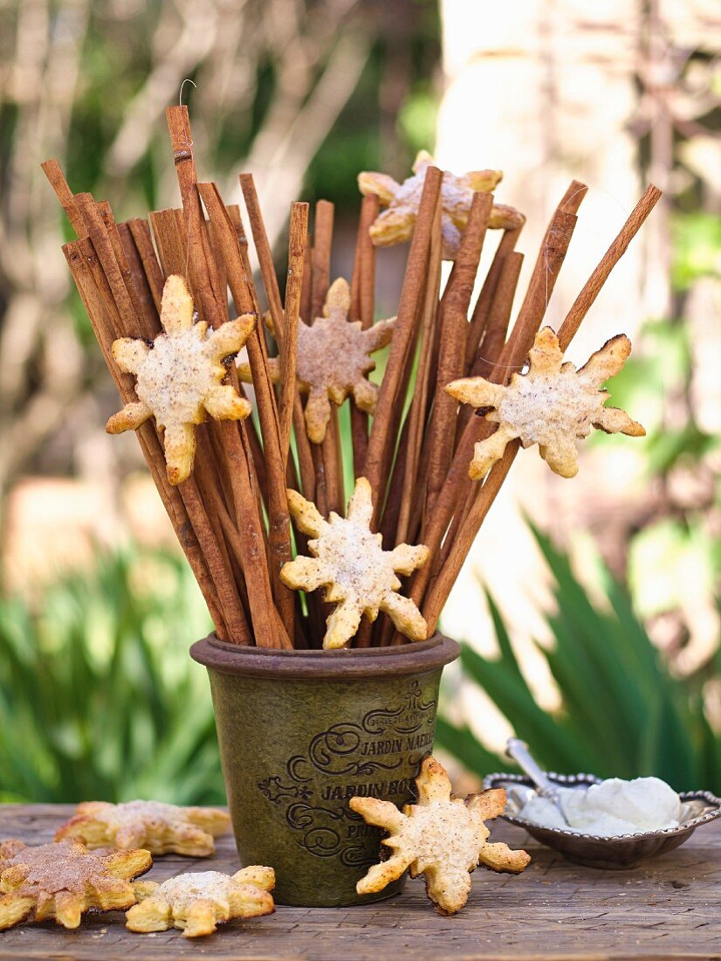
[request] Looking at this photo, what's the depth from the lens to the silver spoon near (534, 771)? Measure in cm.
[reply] Approximately 93.8 centimeters
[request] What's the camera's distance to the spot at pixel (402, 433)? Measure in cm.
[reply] Approximately 89.1 centimeters
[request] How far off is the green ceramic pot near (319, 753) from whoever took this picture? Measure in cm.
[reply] Approximately 80.6 centimeters
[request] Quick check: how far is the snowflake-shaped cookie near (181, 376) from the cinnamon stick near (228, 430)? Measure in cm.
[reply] Approximately 3.9 centimeters
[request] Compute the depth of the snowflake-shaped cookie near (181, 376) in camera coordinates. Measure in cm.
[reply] Approximately 78.1 centimeters
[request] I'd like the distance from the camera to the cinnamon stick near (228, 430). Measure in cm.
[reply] Approximately 80.4 centimeters
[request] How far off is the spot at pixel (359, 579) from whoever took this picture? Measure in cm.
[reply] Approximately 79.9 centimeters
